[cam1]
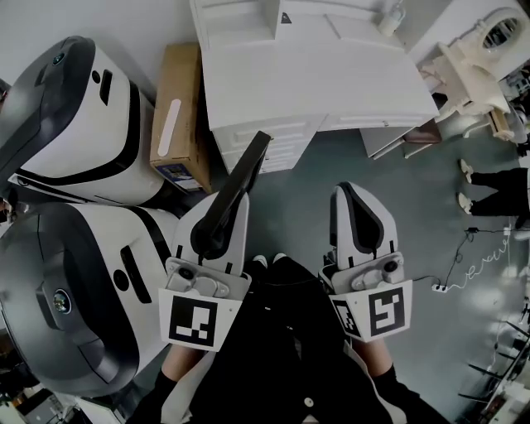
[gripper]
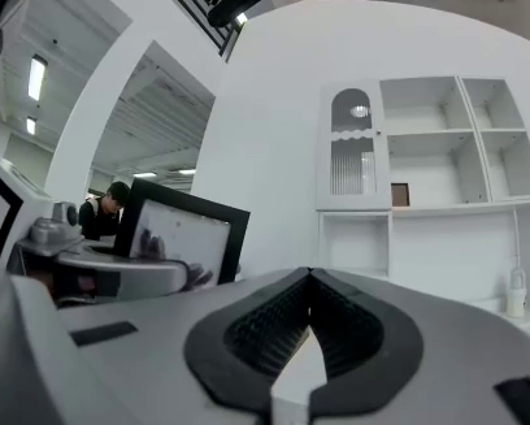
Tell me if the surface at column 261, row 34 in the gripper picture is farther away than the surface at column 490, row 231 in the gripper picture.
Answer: yes
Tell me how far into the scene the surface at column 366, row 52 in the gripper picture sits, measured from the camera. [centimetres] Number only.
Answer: 98.0
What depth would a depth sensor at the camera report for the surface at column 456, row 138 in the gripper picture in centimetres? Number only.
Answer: 53.5
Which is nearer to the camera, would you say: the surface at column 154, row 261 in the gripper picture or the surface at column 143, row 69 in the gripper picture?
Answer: surface at column 154, row 261 in the gripper picture
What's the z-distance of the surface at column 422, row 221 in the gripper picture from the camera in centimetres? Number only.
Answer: 75.2
